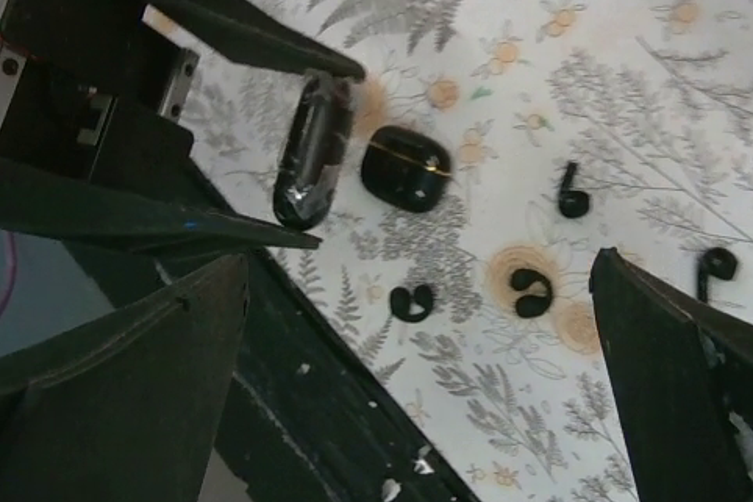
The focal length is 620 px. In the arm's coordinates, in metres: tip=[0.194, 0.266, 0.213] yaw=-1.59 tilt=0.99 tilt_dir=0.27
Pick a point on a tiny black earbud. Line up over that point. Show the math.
Tiny black earbud: pixel (530, 305)
Spot straight below the gripper: (572, 245)
Error right in the image ≈ -0.021 m
Error up in the image ≈ -0.032 m
Image right, in the arm's axes = (cos(yaw), sin(yaw)) = (cos(-1.59), sin(-1.59)) = (-0.019, -1.000)
Image up, in the arm's axes = (-sin(yaw), cos(yaw)) = (1.000, -0.019)
Move = error right × image right + error up × image up = -0.021 × (-0.019, -1.000) + (-0.032) × (1.000, -0.019) = (-0.032, 0.022) m
Goal = tip + move = (0.194, 0.266) + (-0.032, 0.022) = (0.162, 0.288) m
Length of the move = √((-0.032)² + 0.022²) = 0.039 m
Lined up to begin with (within 0.02 m)? 0.039 ≥ 0.02, so no
